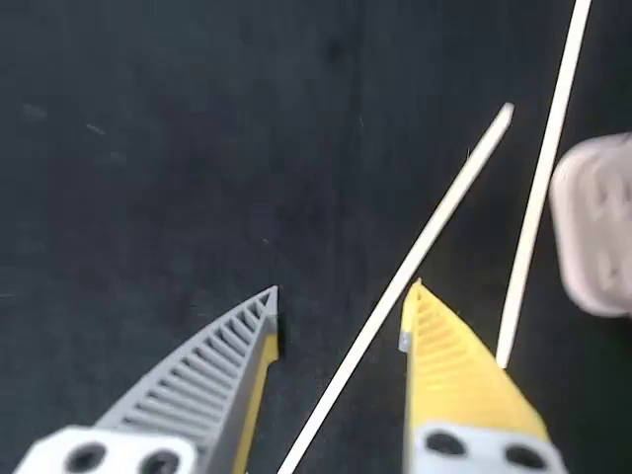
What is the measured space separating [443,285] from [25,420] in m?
0.22

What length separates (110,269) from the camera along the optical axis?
221 millimetres

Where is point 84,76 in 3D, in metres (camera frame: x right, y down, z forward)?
(-0.111, -0.078, 0.226)

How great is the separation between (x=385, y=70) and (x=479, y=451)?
17.2 cm

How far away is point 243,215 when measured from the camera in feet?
0.70

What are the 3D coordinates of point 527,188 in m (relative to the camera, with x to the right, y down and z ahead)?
(0.097, -0.019, 0.195)

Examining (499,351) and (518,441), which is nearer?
(518,441)

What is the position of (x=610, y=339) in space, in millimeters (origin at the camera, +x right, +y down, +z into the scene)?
(129, 45, 189)

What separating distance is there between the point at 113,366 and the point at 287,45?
0.578 ft

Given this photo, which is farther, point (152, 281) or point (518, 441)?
point (152, 281)

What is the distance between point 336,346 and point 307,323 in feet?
0.05

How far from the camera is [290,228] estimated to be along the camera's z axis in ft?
0.69

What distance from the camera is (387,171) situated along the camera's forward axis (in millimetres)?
204

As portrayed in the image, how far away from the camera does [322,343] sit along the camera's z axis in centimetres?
20.5

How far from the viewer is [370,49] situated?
8.15 inches

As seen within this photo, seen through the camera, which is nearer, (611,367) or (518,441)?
(518,441)

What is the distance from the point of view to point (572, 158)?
19.2 centimetres

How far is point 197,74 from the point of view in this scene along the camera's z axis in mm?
218

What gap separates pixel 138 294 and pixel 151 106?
0.303 ft

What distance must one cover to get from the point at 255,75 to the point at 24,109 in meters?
0.12

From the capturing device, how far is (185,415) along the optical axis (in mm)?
84
